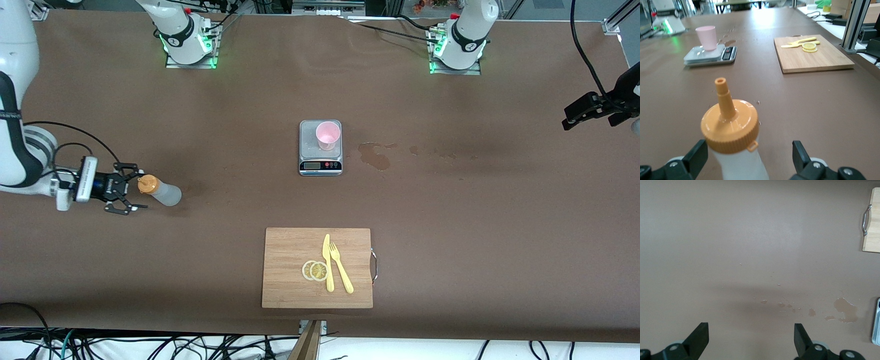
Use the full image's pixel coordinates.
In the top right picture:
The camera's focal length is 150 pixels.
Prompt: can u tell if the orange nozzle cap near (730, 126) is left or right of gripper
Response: left

